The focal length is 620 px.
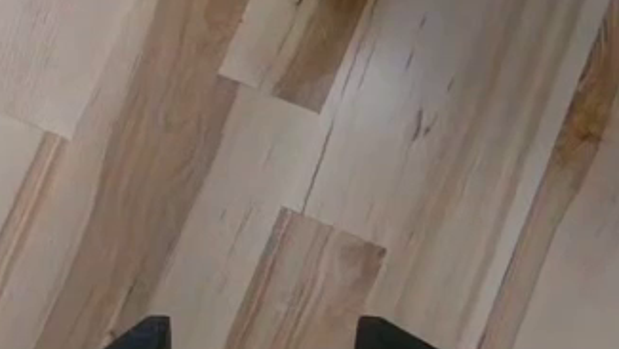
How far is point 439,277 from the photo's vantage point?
0.244 m

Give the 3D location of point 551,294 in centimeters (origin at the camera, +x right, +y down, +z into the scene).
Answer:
(9.1, 4.6, 24.6)

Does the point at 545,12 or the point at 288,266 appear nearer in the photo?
the point at 288,266

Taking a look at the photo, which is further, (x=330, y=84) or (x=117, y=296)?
(x=330, y=84)

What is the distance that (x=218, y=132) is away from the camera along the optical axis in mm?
247

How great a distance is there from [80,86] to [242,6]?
0.074m

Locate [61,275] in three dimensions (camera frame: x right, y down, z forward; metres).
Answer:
(-0.098, 0.039, 0.230)

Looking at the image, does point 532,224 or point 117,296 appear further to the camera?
point 532,224

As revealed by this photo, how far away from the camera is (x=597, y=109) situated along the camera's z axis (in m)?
0.262

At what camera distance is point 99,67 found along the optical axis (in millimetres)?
248

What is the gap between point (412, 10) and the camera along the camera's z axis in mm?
264

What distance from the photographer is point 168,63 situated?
9.87 inches

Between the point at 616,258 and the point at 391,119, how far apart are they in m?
0.100

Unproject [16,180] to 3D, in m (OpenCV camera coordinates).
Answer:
(-0.118, 0.002, 0.236)

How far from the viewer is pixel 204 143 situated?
24.6cm

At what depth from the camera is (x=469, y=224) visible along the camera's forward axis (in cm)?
24.9

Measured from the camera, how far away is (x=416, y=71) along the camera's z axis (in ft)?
0.850

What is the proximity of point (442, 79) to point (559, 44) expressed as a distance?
4.8cm

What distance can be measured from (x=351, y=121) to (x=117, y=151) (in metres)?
0.094

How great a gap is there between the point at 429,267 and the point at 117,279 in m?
0.121

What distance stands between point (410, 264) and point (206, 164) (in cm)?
8.8
